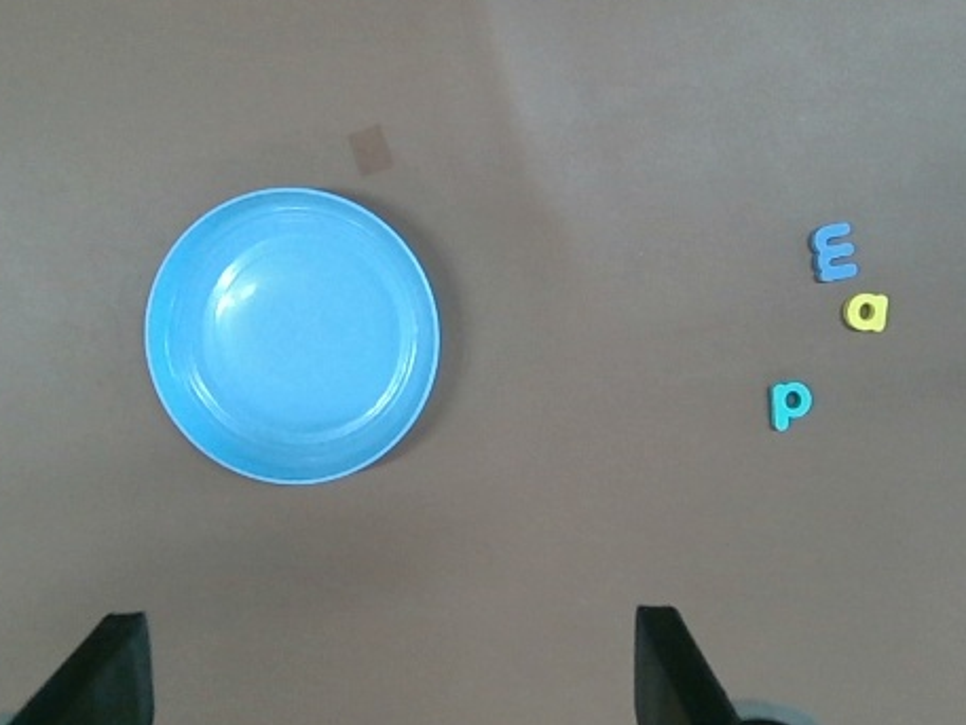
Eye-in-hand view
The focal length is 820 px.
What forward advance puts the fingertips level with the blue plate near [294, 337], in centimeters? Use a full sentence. The along-axis distance from the fingertips to the blue plate near [294, 337] works out to 40.1 centimeters.
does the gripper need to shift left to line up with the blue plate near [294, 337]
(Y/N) Y
